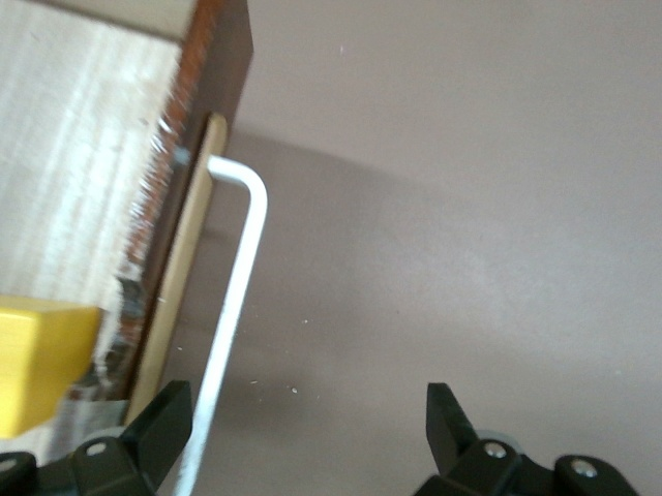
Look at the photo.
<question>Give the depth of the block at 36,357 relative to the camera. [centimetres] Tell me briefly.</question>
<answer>About 15.7 centimetres from the camera.</answer>
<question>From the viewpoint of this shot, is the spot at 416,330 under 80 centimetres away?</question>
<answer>Yes.</answer>
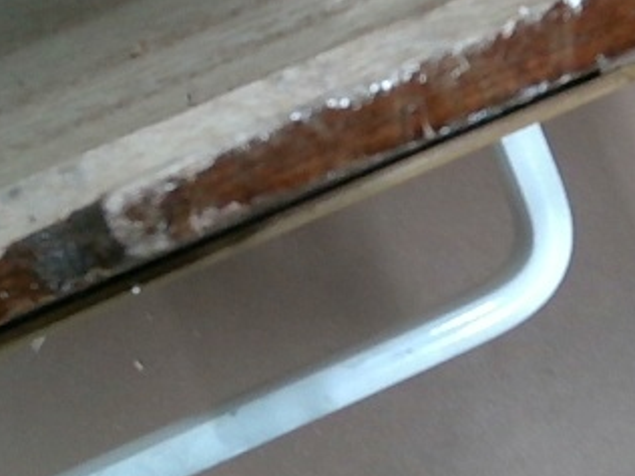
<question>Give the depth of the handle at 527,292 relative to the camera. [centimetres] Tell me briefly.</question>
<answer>About 13.9 centimetres from the camera.</answer>
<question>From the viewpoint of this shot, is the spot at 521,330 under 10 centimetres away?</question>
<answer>No.</answer>
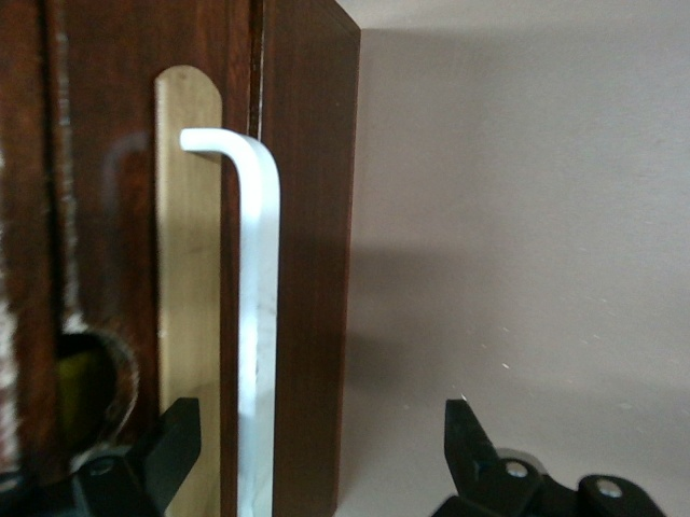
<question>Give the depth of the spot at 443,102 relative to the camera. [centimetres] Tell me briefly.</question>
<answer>About 25.4 centimetres from the camera.</answer>
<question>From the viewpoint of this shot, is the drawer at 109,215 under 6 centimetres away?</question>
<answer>No.</answer>
